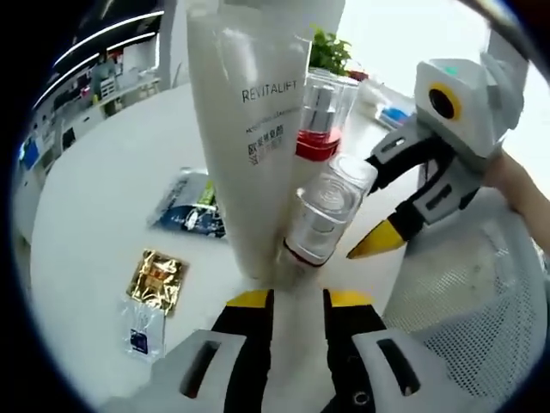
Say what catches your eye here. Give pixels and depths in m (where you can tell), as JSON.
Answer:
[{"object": "clear cylindrical cap", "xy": [322, 215]}, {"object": "crinkled gold foil sachet", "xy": [157, 277], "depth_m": 0.142}, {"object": "smooth white round table", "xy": [94, 206]}, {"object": "red collar", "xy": [317, 147], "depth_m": 0.095}, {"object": "clear sachet", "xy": [144, 327]}, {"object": "tall white plastic tube", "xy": [253, 146], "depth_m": 0.055}]

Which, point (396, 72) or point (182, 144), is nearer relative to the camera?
point (182, 144)

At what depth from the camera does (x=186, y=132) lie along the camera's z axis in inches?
12.86

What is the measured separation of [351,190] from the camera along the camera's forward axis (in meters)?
0.086

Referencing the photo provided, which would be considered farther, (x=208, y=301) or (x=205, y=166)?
(x=205, y=166)

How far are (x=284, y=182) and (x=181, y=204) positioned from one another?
184 millimetres

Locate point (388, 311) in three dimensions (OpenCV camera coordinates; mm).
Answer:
(104, 109, 158)

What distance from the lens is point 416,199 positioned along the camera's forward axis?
112mm

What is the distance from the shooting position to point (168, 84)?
1526 mm

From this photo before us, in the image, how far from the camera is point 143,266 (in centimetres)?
14.4

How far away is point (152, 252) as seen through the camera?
0.158 meters

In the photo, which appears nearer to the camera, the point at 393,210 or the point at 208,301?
the point at 208,301

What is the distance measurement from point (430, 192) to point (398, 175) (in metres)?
0.040

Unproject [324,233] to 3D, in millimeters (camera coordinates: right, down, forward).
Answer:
(15, 10, 83)

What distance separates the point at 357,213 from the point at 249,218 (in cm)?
19.8

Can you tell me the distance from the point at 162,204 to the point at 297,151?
20.7 centimetres

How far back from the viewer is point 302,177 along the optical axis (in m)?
0.101

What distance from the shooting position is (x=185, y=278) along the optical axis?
151 millimetres
